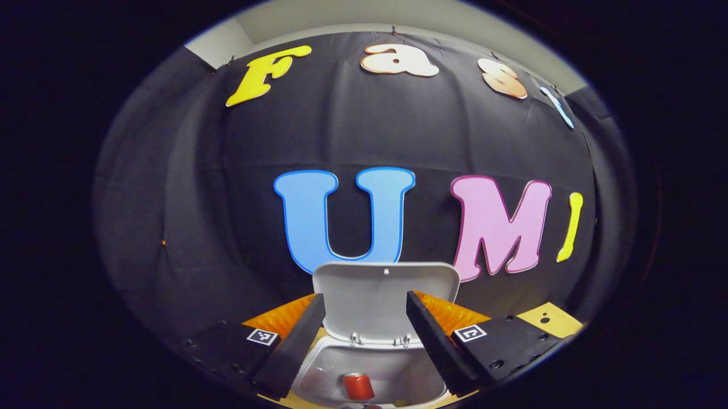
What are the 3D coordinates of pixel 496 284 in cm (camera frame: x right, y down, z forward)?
(40.2, 25.5, 39.7)

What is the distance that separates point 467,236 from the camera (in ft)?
1.245

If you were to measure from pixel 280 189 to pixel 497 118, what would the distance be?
2.052ft

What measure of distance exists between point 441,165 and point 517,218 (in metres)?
0.273

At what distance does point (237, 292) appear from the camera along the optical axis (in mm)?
458

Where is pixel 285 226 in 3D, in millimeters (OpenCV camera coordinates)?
(-194, 45, 418)

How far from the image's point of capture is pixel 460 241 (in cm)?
38.3

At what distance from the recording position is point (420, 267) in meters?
0.198

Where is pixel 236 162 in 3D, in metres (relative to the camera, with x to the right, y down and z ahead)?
(-0.370, -0.157, 0.418)

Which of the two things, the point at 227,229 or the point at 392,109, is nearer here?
the point at 392,109

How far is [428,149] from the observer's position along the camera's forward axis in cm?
37.0

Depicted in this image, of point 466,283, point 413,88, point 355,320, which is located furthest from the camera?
point 466,283

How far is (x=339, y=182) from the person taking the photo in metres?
0.396

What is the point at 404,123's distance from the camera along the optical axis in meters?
0.372

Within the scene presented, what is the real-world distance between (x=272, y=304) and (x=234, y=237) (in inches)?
11.27

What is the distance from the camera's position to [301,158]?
1.310ft

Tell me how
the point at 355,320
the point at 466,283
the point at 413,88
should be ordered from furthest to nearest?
the point at 466,283
the point at 413,88
the point at 355,320

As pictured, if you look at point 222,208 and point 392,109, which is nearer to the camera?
point 392,109

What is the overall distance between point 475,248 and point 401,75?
1.833 ft

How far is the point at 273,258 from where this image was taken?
17.40 inches

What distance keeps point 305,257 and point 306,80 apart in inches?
22.35

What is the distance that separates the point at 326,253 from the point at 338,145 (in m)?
0.288

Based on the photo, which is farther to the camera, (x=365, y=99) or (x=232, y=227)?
(x=232, y=227)
